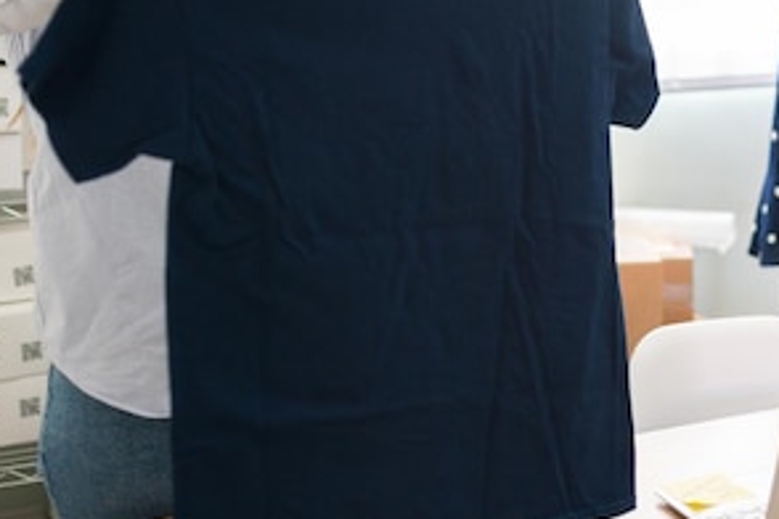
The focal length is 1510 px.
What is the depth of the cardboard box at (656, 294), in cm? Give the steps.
Opposite edges: (630, 252), (630, 354)
Physical span ≈ 20.3 cm
Span in the image = 354 - 252 = 102 px
Distance = focal length · physical span / span in the image = 1510 · 20.3 / 102 = 300.5 cm
